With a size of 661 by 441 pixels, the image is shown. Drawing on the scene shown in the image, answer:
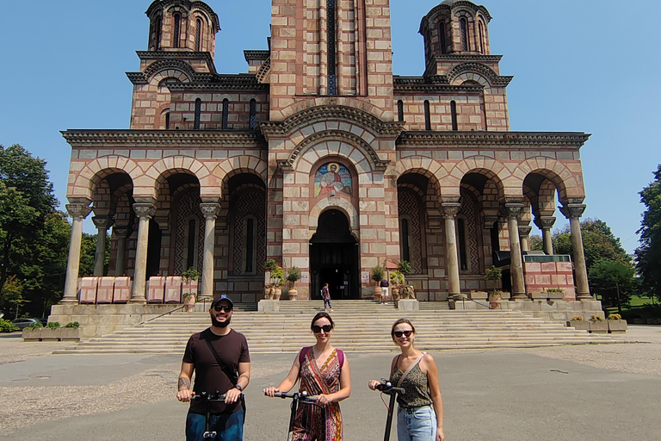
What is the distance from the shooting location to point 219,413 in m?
3.99

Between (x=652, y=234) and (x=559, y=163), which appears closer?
(x=559, y=163)

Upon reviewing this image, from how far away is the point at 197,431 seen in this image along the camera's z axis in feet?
12.9

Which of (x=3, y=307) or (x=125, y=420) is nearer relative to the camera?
(x=125, y=420)

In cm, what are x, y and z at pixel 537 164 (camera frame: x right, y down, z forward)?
(1103, -300, 2447)

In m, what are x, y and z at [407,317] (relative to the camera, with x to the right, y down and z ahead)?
(3.14, 3.95, 18.72)

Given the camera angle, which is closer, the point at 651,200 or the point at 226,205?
the point at 226,205

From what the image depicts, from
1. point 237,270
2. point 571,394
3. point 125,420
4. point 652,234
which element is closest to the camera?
point 125,420

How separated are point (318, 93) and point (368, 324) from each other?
1306cm

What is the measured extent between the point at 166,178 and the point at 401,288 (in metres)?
14.7

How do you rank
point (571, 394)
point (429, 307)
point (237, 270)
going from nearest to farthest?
point (571, 394)
point (429, 307)
point (237, 270)

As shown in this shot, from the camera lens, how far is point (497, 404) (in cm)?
758

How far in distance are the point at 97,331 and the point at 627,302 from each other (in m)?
48.8

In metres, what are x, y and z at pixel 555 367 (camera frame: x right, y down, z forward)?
(5.54, 3.61, 11.30)

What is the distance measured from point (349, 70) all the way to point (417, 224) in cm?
997

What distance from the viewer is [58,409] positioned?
7.59 metres

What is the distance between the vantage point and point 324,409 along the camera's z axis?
3930mm

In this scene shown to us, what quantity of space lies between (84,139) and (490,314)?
21.6 m

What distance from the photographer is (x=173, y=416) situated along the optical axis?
280 inches

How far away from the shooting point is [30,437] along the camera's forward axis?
6113 mm

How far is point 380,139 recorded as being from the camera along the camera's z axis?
23922 millimetres

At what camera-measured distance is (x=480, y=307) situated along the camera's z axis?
72.3ft

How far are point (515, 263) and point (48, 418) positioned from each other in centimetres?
2110
